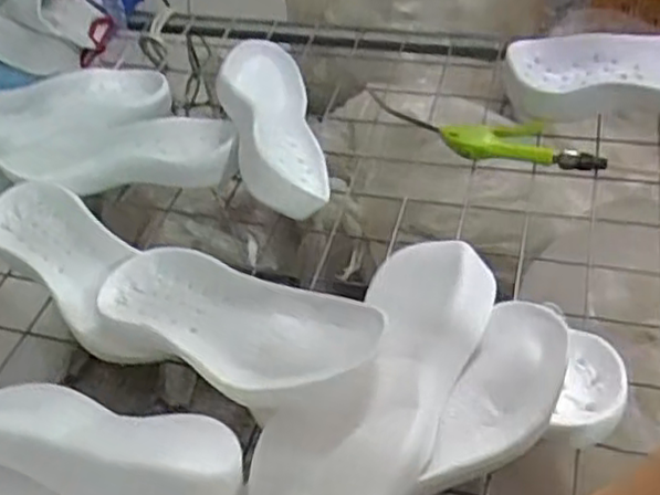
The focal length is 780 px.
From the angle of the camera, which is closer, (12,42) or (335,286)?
(12,42)

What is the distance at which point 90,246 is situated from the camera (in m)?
0.795

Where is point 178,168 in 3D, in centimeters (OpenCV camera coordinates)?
(-16.8, -8.8, 85.7)

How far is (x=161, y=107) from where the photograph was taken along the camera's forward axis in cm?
94.9

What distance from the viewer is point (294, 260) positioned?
1.586 meters

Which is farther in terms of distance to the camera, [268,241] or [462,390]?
[268,241]

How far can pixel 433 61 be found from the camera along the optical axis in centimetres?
107.7

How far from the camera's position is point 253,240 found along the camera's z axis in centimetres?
155.6

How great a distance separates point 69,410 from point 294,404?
19.1cm

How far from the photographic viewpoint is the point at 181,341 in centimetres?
62.6

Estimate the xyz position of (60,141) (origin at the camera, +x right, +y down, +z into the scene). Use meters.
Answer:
(-0.318, -0.125, 0.905)

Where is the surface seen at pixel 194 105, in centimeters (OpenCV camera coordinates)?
(-24.2, -25.3, 137.6)

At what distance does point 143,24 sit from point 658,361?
863mm

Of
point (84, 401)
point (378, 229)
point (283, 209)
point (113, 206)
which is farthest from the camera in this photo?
point (113, 206)

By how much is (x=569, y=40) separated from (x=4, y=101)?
67.2cm

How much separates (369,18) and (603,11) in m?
0.513

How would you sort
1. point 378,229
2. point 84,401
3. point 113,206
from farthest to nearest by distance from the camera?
1. point 113,206
2. point 378,229
3. point 84,401

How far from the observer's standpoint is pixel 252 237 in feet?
5.095

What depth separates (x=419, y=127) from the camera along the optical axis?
0.922m

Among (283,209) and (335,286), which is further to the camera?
(335,286)

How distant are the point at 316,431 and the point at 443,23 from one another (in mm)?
1692

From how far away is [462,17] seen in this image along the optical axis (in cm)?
207.0

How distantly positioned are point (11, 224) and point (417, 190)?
67.1 centimetres
